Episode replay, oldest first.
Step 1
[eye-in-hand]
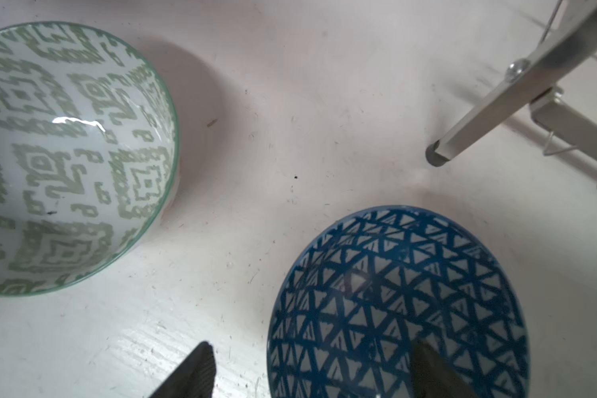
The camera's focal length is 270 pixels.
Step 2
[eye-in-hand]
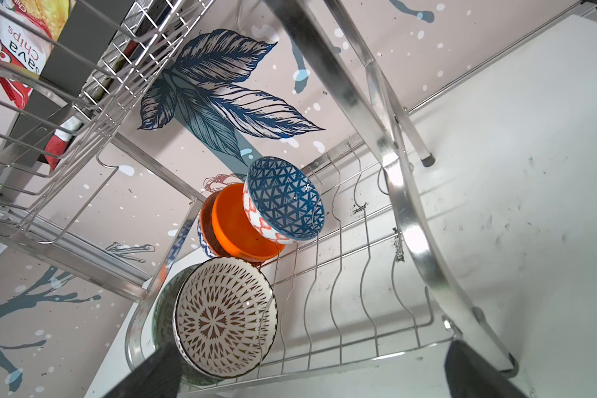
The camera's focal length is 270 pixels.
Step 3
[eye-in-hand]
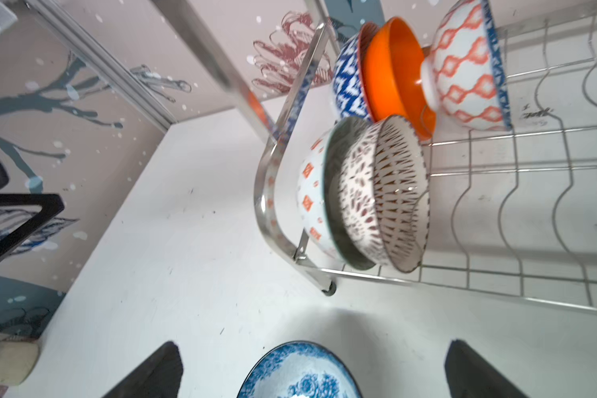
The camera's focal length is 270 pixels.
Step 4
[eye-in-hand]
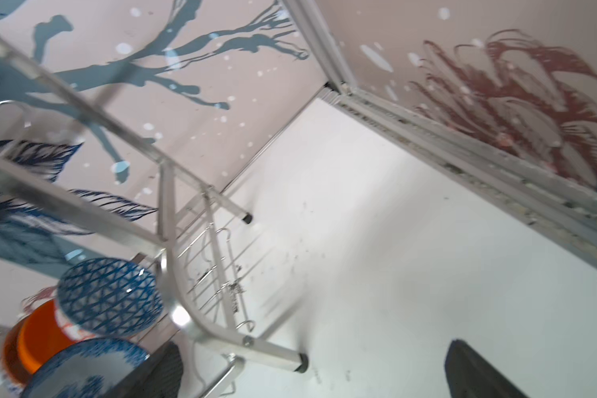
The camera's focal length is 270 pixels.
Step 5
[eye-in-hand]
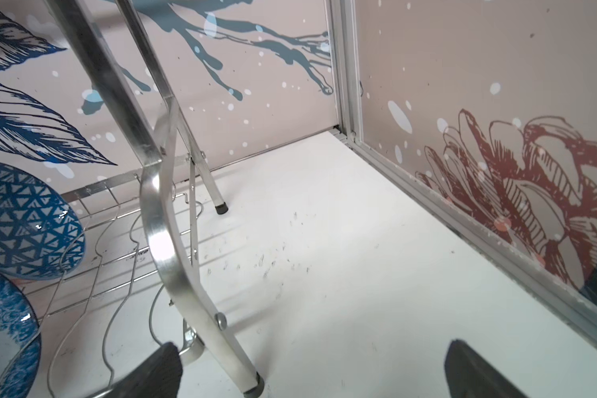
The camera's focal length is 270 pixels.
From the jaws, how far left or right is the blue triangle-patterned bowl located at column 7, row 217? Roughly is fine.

left 31 cm

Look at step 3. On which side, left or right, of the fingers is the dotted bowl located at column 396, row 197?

right

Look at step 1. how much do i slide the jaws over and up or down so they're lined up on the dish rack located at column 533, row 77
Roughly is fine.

right 9 cm, up 8 cm

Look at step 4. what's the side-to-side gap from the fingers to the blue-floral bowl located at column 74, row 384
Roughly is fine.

left 23 cm

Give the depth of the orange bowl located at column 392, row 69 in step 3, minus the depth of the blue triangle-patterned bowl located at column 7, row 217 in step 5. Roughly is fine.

-5 cm

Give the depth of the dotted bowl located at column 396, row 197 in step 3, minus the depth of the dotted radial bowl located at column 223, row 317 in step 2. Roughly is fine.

-6 cm

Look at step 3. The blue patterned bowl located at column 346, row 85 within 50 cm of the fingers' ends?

yes

